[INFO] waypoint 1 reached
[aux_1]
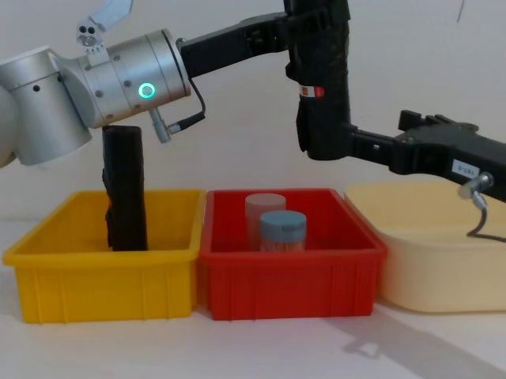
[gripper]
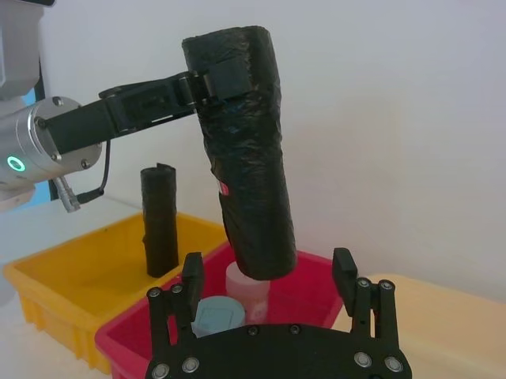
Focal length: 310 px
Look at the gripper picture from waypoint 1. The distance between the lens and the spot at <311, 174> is 0.472 metres.
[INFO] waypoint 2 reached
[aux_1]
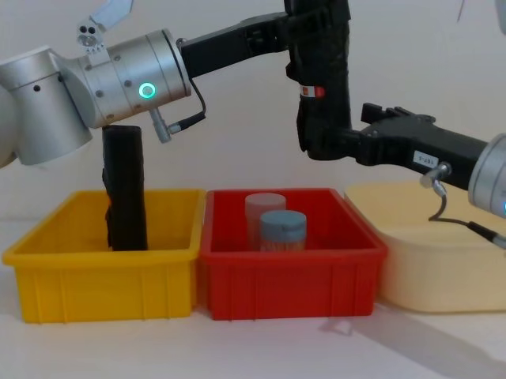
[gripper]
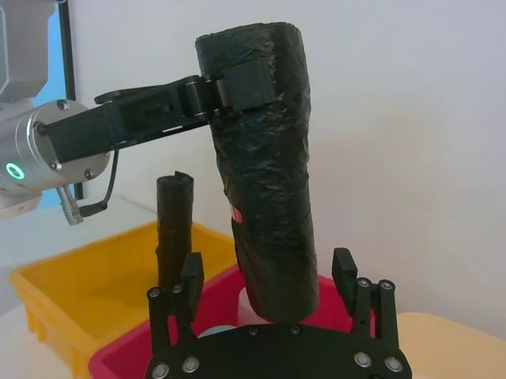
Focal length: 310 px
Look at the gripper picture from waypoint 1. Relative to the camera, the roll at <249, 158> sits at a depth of 0.175 metres.
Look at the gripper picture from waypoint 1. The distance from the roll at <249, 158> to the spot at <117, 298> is 0.336 metres.
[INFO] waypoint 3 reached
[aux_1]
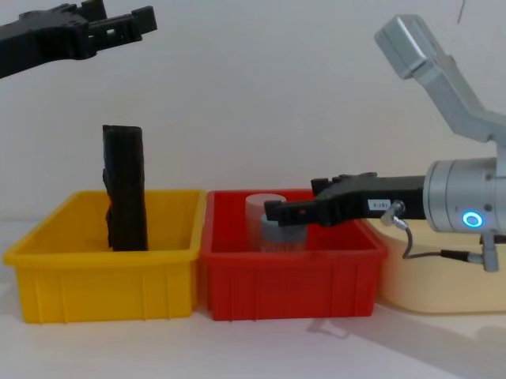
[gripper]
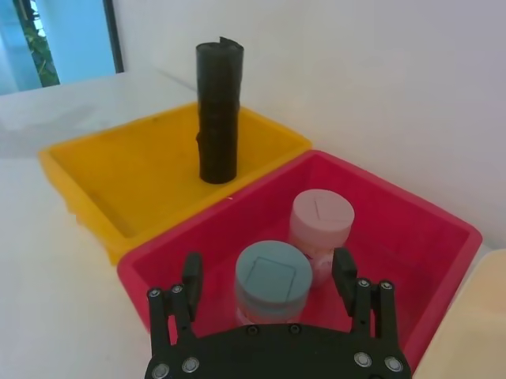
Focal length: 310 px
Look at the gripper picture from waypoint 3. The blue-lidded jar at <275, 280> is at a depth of 0.190 metres.
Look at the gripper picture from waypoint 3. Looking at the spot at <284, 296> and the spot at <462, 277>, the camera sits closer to the spot at <284, 296>.
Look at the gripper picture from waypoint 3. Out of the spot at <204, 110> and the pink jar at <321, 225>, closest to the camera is the pink jar at <321, 225>.
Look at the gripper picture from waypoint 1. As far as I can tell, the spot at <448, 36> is 0.349 metres from the camera.
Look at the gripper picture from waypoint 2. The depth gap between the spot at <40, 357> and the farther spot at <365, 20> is 0.054 metres.
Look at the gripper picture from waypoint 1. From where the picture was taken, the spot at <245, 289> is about 0.327 metres away.
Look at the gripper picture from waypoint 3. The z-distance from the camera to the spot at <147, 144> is 0.380 metres.
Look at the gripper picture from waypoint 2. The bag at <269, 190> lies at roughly 0.153 metres from the camera.
